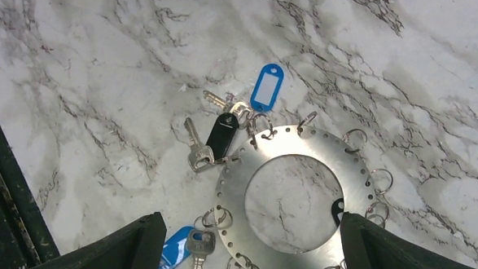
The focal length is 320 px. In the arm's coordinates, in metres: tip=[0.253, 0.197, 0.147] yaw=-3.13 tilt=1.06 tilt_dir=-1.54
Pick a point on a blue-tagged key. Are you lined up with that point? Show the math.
Blue-tagged key: pixel (270, 79)
Spot straight below the gripper: (265, 230)
Gap right in the picture ≈ 0.008 m
Gap up in the picture ≈ 0.140 m
Picture right, in the arm's axes = (cos(yaw), sin(yaw)) = (cos(-3.13), sin(-3.13)) = (-1.000, -0.012)
Picture up, in the arm's axes = (-sin(yaw), cos(yaw)) = (0.012, -1.000)
Move = gap right * picture right + gap up * picture up = 0.008 * (-1.000, -0.012) + 0.140 * (0.012, -1.000) = (-0.006, -0.140) m
Goal = tip + move = (0.253, 0.197) + (-0.006, -0.140) = (0.247, 0.057) m
Distance to move = sqrt((-0.006)^2 + (-0.140)^2) = 0.140 m
Lined up (within 0.02 m)? 0.140 >= 0.02, so no
